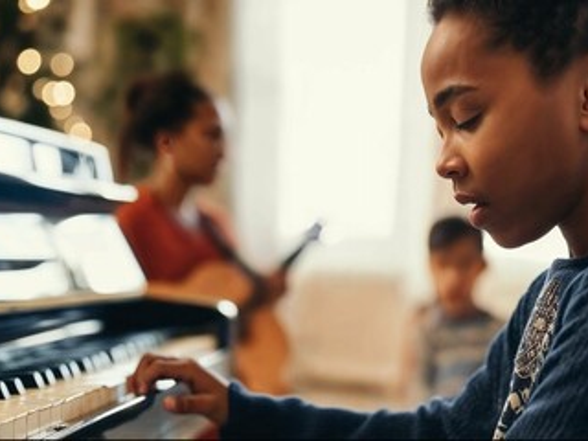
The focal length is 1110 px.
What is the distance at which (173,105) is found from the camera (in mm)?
3459

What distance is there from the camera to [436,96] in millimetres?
1148

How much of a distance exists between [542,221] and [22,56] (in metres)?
3.29

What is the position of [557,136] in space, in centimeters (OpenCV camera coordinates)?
(26, -8, 109)

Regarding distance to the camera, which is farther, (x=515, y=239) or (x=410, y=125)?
(x=410, y=125)

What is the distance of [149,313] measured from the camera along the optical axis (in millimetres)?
2092

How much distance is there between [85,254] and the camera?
73.9 inches

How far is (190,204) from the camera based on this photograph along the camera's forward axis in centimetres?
368

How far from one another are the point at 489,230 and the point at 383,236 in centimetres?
492

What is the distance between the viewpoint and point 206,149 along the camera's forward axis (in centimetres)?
346

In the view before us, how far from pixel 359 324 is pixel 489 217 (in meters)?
4.99

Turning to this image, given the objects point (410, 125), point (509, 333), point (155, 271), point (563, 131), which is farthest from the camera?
point (410, 125)

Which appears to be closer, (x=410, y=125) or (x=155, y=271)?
(x=155, y=271)

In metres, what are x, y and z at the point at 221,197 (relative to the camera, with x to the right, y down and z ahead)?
(-0.41, -0.13, 6.30)

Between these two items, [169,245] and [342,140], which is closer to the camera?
[169,245]

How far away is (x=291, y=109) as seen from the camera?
6.22 meters

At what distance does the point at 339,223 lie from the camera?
6.14 metres

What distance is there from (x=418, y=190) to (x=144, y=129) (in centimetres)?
273

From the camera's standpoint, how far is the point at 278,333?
3.66 metres

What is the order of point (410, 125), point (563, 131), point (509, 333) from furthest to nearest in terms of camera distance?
point (410, 125) → point (509, 333) → point (563, 131)

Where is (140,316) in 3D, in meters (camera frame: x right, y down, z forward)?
(-0.29, 0.18, 2.08)

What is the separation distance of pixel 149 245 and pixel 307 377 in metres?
3.06

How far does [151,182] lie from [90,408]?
399 centimetres
